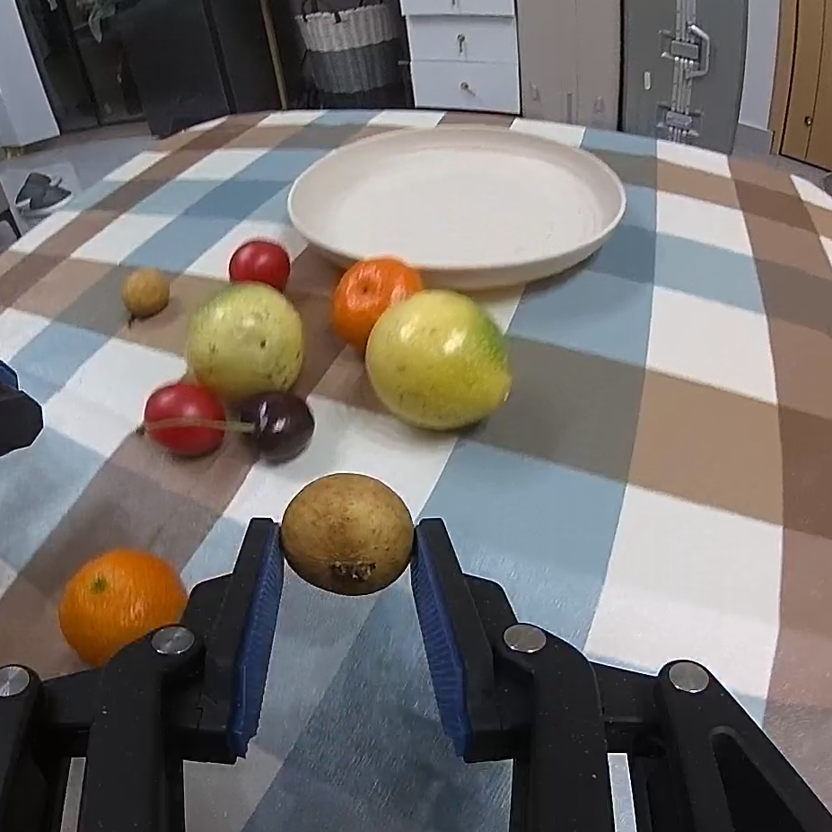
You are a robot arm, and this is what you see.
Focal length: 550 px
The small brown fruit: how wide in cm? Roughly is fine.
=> 3
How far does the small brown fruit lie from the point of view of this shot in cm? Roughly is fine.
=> 11
